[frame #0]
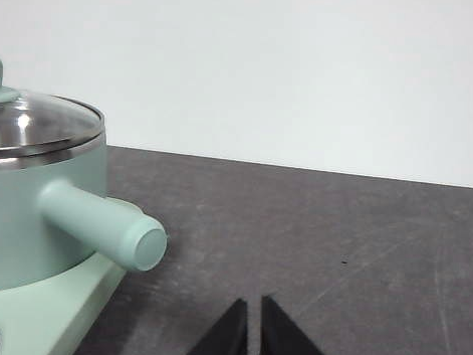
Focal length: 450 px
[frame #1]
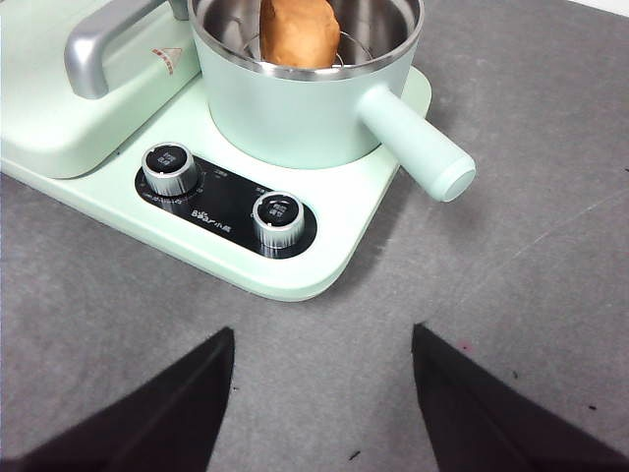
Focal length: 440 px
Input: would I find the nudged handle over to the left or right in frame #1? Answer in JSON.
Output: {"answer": "right"}
